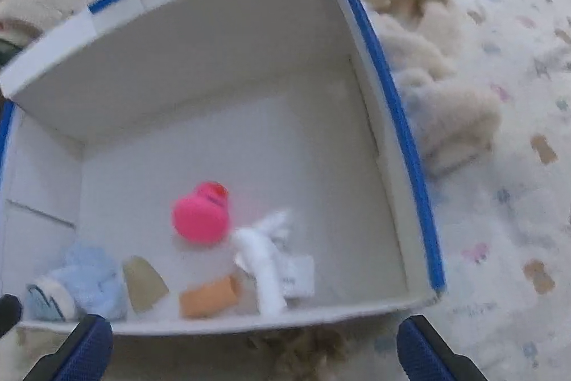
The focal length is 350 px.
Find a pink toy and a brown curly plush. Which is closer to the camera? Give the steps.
Pink toy: at (200, 215), depth ~ 26.2 cm
Brown curly plush: at (308, 375), depth ~ 22.4 cm
Comparison: 22.4 < 26.2
Closer to the camera: brown curly plush
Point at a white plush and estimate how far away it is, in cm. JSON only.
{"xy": [268, 266], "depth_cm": 23.0}
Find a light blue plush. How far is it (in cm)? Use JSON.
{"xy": [78, 286], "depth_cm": 27.4}
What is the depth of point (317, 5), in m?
0.23
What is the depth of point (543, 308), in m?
0.18
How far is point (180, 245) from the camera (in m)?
0.30
